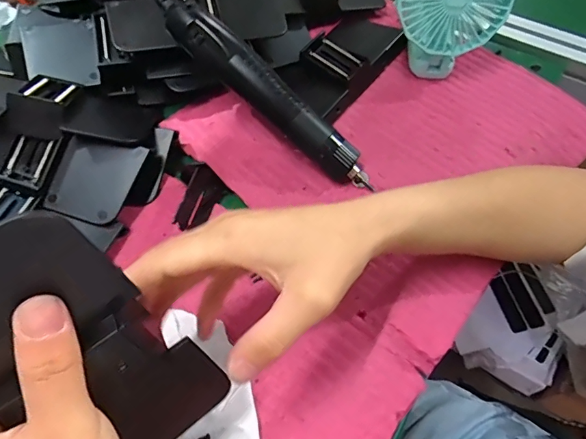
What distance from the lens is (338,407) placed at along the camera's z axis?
1.008 feet

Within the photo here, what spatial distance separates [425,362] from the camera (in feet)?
1.020

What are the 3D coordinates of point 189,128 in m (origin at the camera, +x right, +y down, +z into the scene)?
(-0.101, -0.089, 0.428)

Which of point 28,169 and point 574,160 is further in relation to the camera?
point 574,160

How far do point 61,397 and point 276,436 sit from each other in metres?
0.169

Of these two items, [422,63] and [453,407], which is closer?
[422,63]

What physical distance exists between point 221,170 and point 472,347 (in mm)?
762

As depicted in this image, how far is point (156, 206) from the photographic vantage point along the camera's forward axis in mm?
390

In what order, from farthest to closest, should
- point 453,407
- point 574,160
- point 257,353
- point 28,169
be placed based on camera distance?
point 453,407 > point 574,160 > point 28,169 > point 257,353

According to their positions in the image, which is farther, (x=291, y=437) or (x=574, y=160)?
(x=574, y=160)

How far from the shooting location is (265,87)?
370mm

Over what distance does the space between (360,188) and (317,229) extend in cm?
16.3

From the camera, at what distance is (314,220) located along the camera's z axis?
0.232 meters

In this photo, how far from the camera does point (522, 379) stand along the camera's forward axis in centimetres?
92.2

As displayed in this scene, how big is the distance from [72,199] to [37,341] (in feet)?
0.719

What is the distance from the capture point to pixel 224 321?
33.6cm

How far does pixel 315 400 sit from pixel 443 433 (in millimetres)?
266

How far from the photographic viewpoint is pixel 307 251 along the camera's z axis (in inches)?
8.73

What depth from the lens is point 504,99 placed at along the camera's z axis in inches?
16.21

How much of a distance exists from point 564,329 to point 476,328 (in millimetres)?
189

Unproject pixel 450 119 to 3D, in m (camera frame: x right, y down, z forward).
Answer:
(0.148, -0.095, 0.406)

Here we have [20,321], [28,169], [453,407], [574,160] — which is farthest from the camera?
[453,407]

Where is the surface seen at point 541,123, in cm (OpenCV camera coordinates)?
(23.1, -9.0, 39.8)
